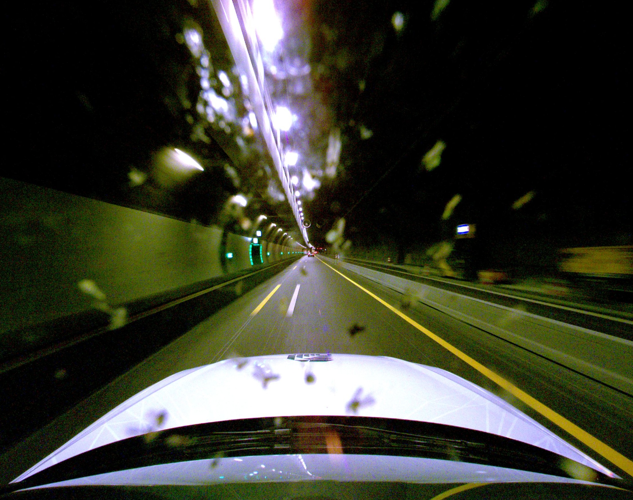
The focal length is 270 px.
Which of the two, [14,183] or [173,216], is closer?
[14,183]

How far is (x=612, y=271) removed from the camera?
26.1ft

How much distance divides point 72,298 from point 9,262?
1601 millimetres

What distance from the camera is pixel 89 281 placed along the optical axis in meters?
7.17

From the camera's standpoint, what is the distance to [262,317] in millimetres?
6319

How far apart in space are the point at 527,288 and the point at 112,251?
14.8m

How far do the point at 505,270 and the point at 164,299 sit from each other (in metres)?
13.9

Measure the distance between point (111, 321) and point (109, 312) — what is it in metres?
0.98

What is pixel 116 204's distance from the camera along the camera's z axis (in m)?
8.03

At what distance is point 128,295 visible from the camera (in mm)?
8554

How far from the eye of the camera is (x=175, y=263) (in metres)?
12.1

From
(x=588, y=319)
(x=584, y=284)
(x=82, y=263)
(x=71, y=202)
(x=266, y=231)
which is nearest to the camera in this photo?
(x=588, y=319)

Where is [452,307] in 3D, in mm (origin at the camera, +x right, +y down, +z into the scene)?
(3138, 1313, 6443)

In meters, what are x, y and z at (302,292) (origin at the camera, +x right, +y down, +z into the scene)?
(-0.55, 1.55, 10.11)

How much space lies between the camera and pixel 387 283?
11.6 metres

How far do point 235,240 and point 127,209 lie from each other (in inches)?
535

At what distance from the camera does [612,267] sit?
7.97 m

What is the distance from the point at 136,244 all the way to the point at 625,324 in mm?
13183

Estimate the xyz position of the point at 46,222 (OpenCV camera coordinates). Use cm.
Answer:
(-625, -64, 600)

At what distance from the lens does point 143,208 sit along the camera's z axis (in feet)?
30.5

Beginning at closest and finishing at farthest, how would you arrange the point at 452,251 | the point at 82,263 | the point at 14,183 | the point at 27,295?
the point at 14,183, the point at 27,295, the point at 82,263, the point at 452,251

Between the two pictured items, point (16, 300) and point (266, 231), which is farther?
point (266, 231)

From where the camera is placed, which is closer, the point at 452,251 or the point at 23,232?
the point at 23,232
